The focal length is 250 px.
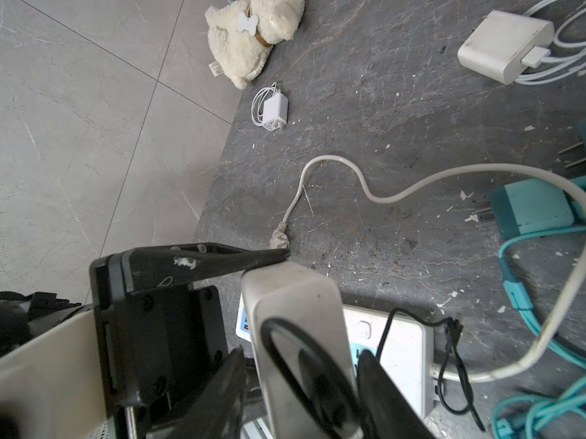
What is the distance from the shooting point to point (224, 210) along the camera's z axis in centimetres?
60.0

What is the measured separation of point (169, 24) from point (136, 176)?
35.6 cm

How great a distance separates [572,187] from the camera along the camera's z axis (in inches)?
6.70

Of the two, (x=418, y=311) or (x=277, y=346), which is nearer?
(x=277, y=346)

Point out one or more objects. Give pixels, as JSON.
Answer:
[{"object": "thin black cord", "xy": [455, 361]}]

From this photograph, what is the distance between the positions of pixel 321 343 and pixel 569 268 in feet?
0.762

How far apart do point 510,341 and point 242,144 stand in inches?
22.61

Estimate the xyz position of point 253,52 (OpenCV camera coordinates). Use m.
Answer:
(-0.087, -0.351, 0.553)

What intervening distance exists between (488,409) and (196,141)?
765mm

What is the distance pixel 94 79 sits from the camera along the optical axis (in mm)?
553

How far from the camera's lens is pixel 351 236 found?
333mm

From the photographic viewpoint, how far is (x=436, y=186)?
26.8cm

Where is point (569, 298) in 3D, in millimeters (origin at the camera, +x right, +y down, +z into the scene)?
(181, 48, 154)

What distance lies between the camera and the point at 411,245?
275mm

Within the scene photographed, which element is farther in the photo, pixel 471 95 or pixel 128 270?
pixel 471 95

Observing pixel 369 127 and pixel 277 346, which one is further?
pixel 369 127

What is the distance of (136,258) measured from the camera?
12.6 cm

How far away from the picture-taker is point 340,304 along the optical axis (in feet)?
0.283
